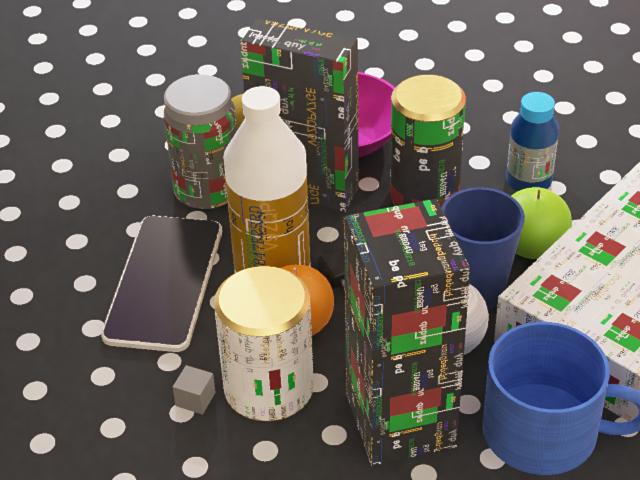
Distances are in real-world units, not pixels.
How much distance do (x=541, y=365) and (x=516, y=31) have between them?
509mm

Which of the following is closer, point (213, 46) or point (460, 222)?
point (460, 222)

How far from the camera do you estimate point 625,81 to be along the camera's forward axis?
1.368 meters

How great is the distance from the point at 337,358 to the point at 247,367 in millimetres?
118

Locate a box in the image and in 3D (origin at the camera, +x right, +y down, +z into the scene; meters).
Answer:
[312,100], at (-0.007, -0.123, 1.153)

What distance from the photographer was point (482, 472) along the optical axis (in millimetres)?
1012

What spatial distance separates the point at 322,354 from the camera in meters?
1.104

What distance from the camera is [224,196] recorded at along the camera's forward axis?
48.34 inches

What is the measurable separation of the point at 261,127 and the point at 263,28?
0.143 m

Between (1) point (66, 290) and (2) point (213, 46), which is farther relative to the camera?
(2) point (213, 46)

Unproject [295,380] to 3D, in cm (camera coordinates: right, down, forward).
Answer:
(-1.9, 11.1, 102.7)

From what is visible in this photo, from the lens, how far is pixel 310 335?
40.23 inches

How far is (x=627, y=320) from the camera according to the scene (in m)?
1.045

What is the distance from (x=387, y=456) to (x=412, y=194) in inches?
11.19

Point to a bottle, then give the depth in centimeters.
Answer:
[266, 187], 106.0 centimeters

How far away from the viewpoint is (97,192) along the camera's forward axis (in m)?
1.260

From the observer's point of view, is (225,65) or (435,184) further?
(225,65)

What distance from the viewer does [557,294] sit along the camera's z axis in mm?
1068

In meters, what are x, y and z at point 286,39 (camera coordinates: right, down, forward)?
(-0.029, -0.175, 1.137)
